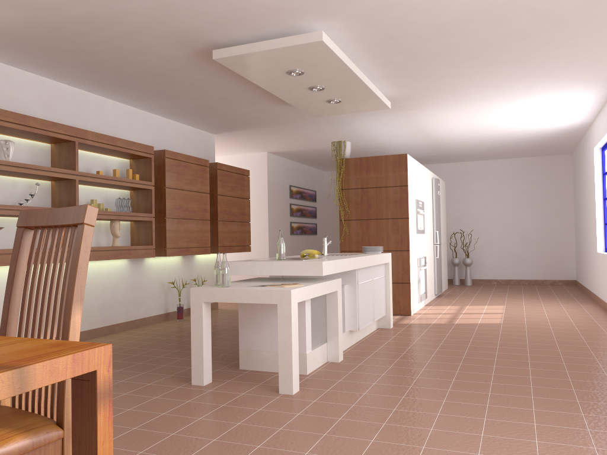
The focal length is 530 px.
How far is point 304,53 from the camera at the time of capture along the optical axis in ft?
13.0

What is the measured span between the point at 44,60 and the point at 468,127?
541cm

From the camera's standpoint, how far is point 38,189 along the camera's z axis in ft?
15.3

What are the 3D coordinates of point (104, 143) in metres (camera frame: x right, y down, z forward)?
(-1.91, -0.80, 5.03)

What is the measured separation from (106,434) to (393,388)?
2.52m

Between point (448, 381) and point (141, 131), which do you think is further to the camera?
point (141, 131)

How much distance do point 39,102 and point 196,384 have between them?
9.98 feet

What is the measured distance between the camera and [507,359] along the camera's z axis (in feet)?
13.3

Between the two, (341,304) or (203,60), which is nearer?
(341,304)

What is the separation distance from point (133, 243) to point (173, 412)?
10.2ft

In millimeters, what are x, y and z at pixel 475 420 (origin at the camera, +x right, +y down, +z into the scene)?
(889, 999, 2722)

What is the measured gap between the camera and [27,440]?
126cm

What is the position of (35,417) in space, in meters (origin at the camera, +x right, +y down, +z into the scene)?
(-0.70, 0.50, 1.38)

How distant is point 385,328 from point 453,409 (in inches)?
105

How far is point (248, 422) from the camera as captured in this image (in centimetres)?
275

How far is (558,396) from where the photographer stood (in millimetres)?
3096

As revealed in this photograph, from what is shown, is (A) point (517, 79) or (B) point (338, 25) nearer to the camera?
(B) point (338, 25)

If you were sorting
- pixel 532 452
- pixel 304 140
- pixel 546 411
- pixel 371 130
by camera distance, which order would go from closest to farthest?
pixel 532 452 → pixel 546 411 → pixel 371 130 → pixel 304 140

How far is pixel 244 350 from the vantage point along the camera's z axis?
3.90 meters

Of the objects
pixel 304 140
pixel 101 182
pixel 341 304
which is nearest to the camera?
pixel 341 304

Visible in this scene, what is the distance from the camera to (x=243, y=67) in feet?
13.9

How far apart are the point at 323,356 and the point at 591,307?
4.63m

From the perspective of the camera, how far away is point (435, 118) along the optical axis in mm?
6794
